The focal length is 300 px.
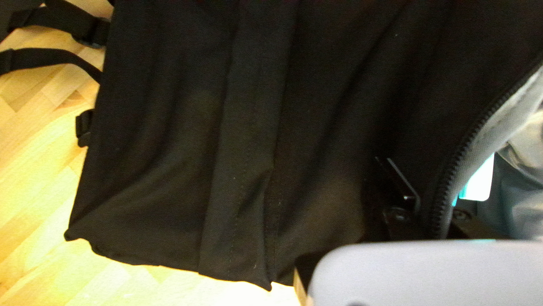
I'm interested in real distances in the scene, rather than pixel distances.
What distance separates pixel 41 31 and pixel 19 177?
166mm

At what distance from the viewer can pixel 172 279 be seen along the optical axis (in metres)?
0.329

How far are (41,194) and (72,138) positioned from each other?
0.234 feet

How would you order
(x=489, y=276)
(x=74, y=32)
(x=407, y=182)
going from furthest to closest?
(x=74, y=32) > (x=407, y=182) > (x=489, y=276)

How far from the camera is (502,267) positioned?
0.074 m

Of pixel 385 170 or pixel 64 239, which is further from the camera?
pixel 64 239

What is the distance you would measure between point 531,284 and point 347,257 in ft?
0.137

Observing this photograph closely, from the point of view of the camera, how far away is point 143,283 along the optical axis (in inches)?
12.96

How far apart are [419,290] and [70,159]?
37.0 centimetres

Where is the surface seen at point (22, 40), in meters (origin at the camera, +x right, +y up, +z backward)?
(-0.281, 0.134, -0.336)

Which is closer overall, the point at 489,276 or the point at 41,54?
the point at 489,276

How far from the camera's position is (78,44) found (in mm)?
336

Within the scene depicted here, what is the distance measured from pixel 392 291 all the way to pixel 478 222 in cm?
6.6

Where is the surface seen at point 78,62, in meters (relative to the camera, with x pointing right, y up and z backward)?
(-0.215, 0.108, -0.333)

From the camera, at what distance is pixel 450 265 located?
0.244 feet

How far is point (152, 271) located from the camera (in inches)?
12.96

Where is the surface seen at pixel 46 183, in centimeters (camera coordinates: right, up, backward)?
(-25.0, -2.7, -33.1)

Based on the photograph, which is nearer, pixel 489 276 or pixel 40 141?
pixel 489 276

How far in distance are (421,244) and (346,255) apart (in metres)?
0.021

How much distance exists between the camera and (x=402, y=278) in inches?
2.80

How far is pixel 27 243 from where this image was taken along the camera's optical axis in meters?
0.330

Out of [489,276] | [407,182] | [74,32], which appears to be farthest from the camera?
[74,32]

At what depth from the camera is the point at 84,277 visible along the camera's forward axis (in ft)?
1.080
